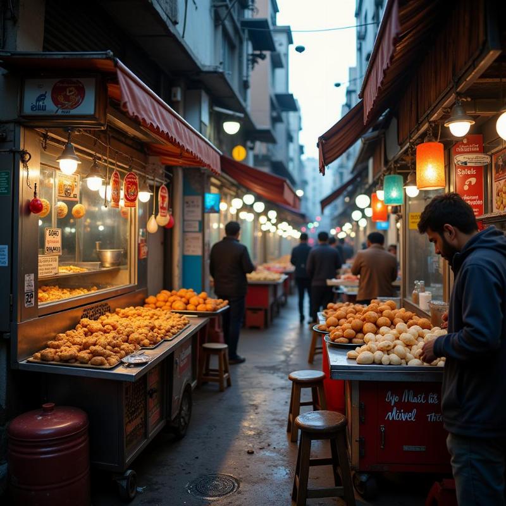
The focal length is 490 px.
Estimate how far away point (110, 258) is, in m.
6.918
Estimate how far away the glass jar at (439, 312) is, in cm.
512.9
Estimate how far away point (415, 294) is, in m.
6.598
